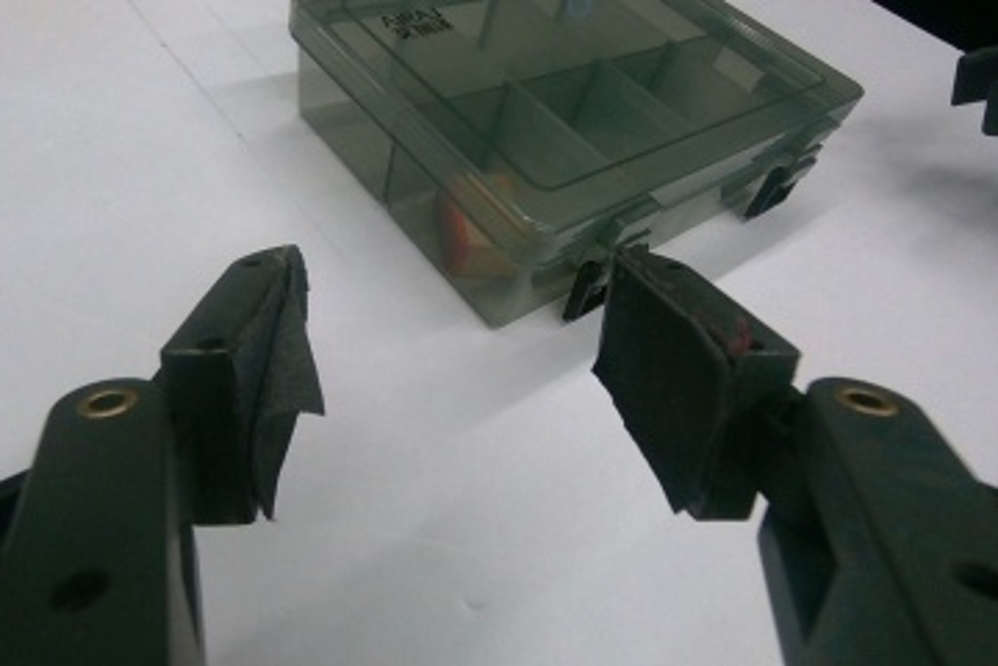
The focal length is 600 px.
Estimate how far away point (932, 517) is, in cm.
5.6
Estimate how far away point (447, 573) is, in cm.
14.7
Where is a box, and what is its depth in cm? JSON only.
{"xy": [553, 129], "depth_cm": 19.3}
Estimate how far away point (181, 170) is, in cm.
21.1
